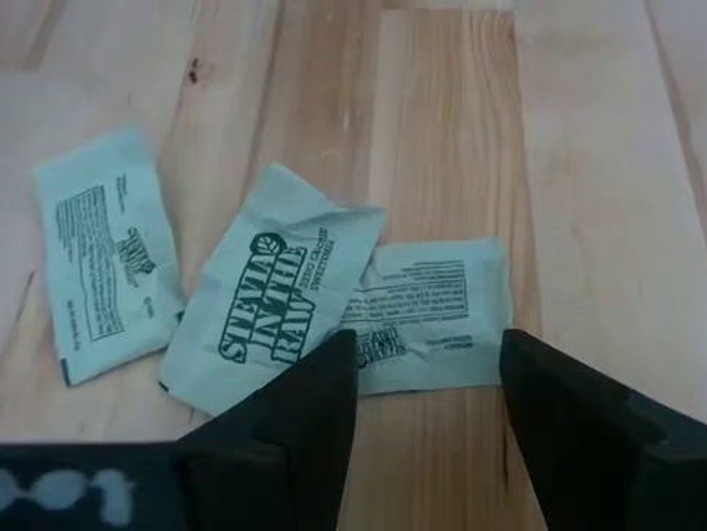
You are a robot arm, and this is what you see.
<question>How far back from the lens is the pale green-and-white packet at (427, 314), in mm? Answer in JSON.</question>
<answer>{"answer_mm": 115}</answer>
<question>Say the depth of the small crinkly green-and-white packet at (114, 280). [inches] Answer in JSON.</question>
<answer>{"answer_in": 4.6}</answer>
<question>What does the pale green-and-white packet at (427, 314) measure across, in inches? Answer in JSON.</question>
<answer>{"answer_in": 1.6}</answer>
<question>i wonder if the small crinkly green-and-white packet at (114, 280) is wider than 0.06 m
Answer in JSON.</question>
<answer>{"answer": false}</answer>
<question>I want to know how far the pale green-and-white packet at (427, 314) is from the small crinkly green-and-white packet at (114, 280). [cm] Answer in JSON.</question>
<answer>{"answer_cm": 7.8}</answer>
